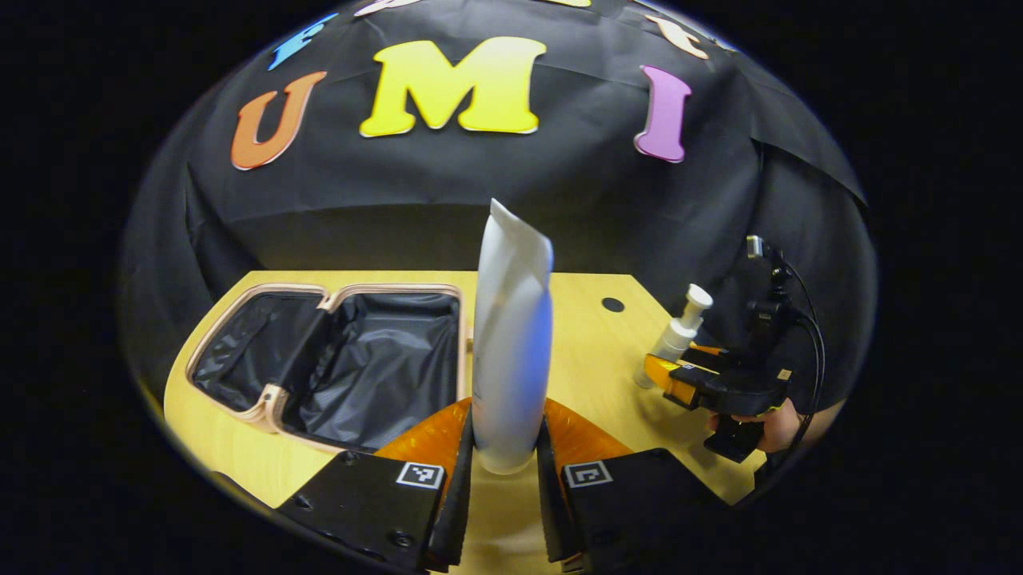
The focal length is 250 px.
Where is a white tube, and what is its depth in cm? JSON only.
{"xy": [516, 252], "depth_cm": 8.2}
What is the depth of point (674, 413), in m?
0.29
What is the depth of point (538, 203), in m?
0.46
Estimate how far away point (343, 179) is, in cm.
36.2
